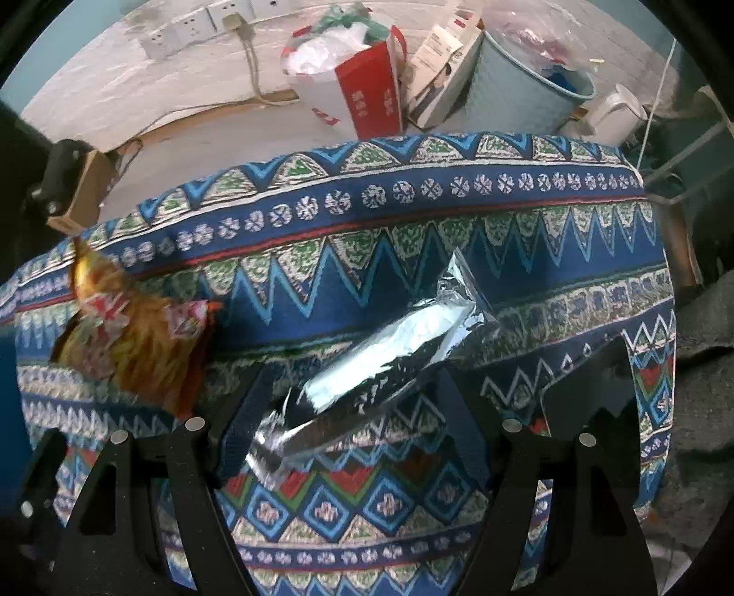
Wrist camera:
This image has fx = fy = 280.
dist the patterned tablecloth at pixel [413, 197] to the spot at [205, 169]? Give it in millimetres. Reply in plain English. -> The distance is about 635 mm.
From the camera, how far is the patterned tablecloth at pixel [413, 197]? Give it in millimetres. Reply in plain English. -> Close to 124 mm.
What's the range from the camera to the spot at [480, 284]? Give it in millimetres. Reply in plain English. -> Around 133 mm.
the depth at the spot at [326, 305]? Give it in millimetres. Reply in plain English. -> It's 133 mm away.
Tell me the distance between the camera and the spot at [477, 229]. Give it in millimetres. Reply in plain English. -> It's about 127 mm away.
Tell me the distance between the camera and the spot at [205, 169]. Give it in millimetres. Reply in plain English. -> Depth: 558 mm.
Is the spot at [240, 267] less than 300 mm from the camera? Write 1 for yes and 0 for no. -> 1
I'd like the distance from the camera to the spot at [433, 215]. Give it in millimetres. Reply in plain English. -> Roughly 126 mm.
